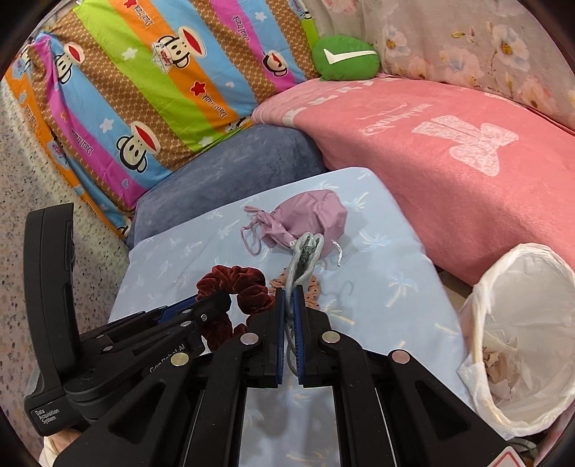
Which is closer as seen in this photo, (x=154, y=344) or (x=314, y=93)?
(x=154, y=344)

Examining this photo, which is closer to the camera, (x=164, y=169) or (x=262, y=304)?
(x=262, y=304)

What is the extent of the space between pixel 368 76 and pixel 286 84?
1.375 feet

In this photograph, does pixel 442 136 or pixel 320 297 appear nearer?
pixel 320 297

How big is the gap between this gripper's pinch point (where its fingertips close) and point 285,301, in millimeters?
16

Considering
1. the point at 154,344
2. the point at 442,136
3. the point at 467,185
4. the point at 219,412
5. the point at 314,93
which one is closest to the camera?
the point at 219,412

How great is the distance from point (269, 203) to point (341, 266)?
218 millimetres

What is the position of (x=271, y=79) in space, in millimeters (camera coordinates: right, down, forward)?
(-86, -773, 856)

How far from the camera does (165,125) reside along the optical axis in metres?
0.74

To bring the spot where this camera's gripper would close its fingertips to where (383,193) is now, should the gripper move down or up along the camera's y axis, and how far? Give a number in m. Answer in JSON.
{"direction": "up", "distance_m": 0.121}

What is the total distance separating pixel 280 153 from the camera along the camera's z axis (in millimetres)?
704

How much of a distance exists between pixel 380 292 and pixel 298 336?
0.20 metres

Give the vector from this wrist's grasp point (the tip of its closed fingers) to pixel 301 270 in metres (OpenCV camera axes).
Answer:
(0.007, -0.018, 0.012)

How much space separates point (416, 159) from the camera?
13.56 inches

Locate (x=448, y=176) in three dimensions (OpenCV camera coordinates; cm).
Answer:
(27.0, -11.1, 29.6)

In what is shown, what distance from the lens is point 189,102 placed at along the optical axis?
732 mm

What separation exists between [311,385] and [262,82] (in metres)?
1.12

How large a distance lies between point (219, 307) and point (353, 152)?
0.49m

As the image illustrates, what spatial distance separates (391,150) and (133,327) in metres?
0.48

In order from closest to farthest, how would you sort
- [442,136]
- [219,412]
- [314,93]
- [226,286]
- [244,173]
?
[219,412] → [226,286] → [442,136] → [244,173] → [314,93]

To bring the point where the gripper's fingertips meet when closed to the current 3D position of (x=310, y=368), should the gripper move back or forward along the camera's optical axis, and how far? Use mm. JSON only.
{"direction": "back", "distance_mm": 61}

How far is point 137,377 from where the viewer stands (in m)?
0.07

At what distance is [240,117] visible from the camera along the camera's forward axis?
0.92 meters

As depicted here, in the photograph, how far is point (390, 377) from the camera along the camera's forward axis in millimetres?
61

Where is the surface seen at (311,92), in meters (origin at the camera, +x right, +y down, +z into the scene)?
(0.099, -0.668, 0.834)

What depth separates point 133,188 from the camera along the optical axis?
2.604ft

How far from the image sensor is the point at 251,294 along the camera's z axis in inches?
6.35
